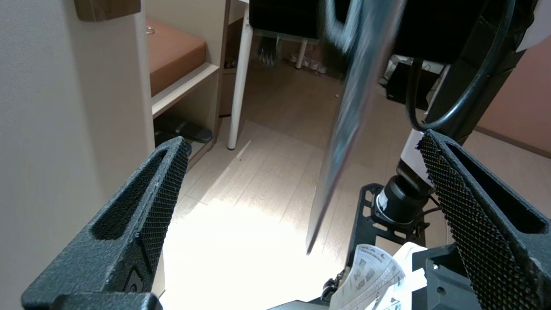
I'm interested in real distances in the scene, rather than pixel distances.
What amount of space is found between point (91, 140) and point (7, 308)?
0.259m

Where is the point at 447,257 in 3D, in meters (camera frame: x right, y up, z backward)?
(0.169, -0.101, -0.302)

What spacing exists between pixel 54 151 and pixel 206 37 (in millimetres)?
875

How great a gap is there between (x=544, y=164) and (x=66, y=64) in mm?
2761

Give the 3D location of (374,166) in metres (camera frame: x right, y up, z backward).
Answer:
(0.519, -0.065, -1.628)

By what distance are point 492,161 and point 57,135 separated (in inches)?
90.73

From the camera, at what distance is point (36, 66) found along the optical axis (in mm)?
318

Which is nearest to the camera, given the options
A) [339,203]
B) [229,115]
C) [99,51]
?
[99,51]

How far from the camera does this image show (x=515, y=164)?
2017 millimetres

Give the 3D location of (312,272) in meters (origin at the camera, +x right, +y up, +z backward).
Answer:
(0.133, -0.429, -1.125)

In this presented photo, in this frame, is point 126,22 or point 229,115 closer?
point 126,22

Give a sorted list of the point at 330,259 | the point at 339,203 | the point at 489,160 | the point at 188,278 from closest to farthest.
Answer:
1. the point at 188,278
2. the point at 330,259
3. the point at 339,203
4. the point at 489,160

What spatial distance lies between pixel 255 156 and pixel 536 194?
1.703 meters

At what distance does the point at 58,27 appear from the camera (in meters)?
0.321

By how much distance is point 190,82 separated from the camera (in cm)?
107.4

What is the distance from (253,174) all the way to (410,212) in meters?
0.871

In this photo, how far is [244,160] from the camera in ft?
4.763

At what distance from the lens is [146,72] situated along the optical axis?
1.544 ft

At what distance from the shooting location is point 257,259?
1.112 meters

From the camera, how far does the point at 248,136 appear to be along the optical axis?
1578 mm

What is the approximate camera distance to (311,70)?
87.48 inches

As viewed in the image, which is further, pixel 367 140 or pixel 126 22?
pixel 367 140

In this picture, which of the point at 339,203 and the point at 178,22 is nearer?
the point at 178,22
